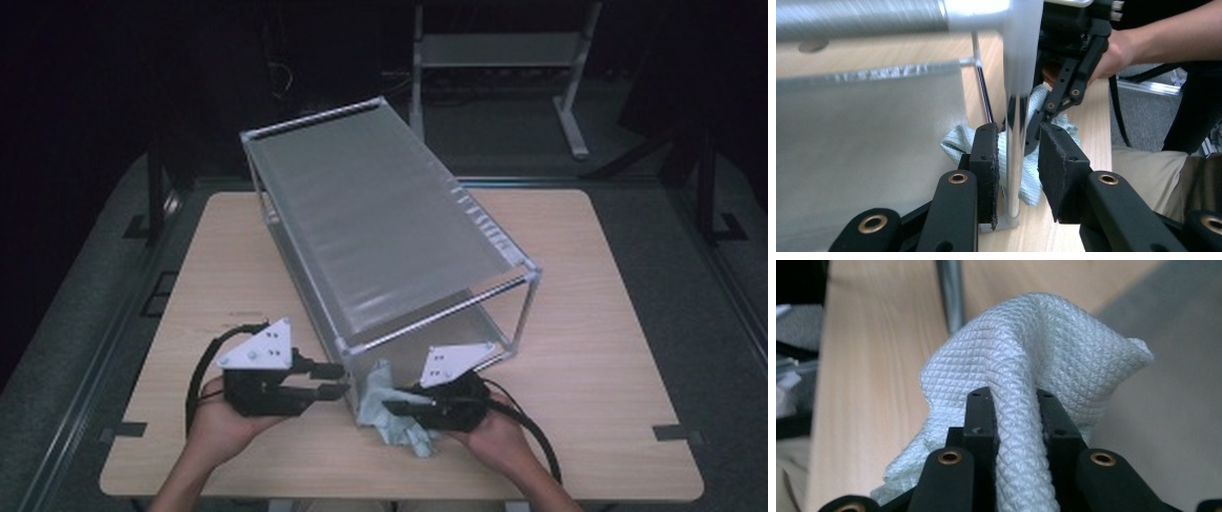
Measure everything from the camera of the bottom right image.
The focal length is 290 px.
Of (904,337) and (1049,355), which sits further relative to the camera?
(904,337)

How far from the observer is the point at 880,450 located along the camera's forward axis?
0.560ft

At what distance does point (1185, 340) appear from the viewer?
0.726ft

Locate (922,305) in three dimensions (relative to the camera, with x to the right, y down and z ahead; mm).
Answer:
(-71, -74, 265)

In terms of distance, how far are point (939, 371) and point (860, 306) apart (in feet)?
0.643

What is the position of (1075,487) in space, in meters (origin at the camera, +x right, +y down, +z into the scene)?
(0.018, 0.023, 0.068)

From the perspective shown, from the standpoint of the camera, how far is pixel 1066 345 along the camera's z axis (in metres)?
0.123

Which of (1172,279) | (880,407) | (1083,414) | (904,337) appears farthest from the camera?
(1172,279)

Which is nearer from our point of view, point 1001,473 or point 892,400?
point 1001,473

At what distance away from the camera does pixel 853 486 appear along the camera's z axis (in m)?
0.157

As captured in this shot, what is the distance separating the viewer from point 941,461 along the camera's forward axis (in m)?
0.068

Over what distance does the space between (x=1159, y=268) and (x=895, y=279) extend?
0.258 m

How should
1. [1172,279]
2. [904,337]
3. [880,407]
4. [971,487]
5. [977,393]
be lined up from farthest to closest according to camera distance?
[1172,279] > [904,337] > [880,407] > [977,393] > [971,487]

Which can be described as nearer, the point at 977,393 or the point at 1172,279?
the point at 977,393

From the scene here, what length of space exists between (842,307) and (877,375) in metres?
0.104

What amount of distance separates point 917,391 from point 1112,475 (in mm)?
157

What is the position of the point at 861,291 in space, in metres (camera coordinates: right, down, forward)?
(-0.137, -0.094, 0.284)

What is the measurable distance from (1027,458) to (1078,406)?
59 mm

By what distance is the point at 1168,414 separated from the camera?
180 mm

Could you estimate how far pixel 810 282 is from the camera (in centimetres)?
103.9

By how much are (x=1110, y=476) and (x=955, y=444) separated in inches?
1.60

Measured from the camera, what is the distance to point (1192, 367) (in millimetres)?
204

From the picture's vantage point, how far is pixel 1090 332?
0.392 ft
